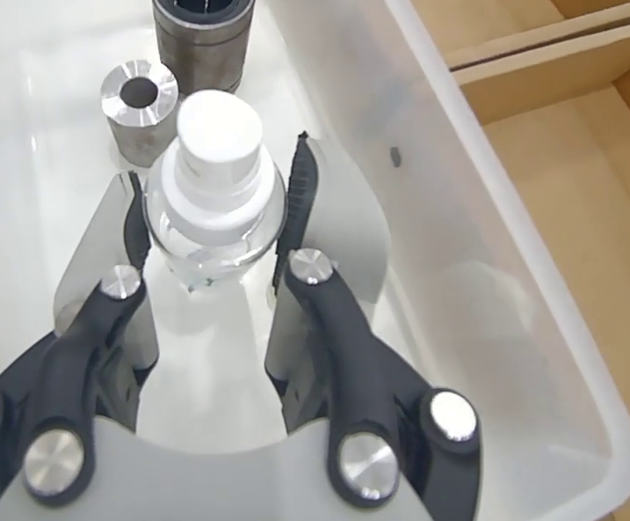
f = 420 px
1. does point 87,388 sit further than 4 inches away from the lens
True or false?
false
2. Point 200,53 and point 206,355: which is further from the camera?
point 206,355
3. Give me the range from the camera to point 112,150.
8.5 inches
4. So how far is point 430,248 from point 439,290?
0.8 inches
